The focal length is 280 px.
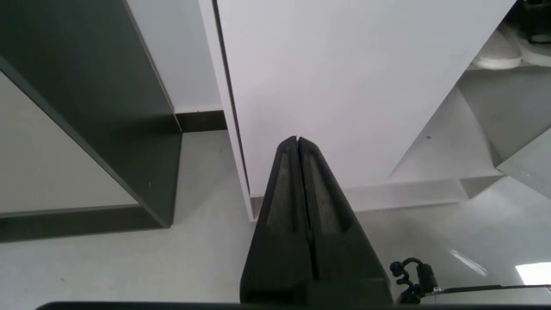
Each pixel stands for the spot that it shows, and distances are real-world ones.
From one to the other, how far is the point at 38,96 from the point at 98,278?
401 millimetres

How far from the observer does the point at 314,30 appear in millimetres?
220

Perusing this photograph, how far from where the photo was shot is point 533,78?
411 millimetres

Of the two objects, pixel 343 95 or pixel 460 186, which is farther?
pixel 460 186

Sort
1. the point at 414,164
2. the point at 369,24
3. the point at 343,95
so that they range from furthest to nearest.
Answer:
1. the point at 414,164
2. the point at 343,95
3. the point at 369,24

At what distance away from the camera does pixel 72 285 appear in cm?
51.2

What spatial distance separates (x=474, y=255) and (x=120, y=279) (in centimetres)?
67.9

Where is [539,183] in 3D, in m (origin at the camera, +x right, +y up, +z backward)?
(0.416, -0.039, -0.441)

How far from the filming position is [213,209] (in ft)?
1.945

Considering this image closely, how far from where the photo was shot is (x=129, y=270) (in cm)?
52.5

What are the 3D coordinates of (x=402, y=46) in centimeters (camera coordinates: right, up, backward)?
(10.8, 9.6, -23.8)

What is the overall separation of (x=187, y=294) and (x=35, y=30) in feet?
1.459

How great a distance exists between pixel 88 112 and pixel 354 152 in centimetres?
33.1

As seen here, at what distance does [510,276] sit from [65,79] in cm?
76.3

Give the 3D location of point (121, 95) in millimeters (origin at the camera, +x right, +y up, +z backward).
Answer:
(-223, 93, -405)

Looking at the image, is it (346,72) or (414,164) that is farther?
(414,164)

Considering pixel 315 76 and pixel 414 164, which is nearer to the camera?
pixel 315 76

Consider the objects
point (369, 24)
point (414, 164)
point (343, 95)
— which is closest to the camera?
point (369, 24)

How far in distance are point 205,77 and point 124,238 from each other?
0.362m

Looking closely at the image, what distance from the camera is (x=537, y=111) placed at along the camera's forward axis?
0.405m

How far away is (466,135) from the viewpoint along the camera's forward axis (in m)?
0.513

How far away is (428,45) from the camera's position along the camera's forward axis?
0.240 m

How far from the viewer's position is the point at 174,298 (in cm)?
50.7
